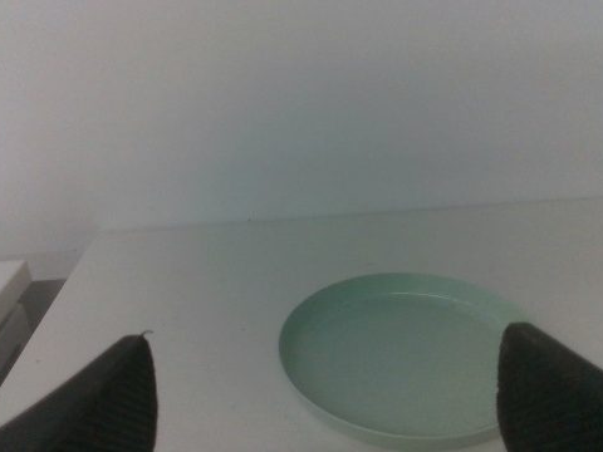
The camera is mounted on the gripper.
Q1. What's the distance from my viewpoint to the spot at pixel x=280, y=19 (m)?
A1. 0.556 metres.

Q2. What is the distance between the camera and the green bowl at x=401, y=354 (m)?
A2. 0.415 metres.

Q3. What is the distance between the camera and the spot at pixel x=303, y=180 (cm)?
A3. 63.0 centimetres.

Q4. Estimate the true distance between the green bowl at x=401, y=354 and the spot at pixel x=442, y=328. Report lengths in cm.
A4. 4.7 centimetres.

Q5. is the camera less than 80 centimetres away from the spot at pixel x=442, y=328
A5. Yep.

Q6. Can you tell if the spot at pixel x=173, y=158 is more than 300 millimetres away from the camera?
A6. Yep.

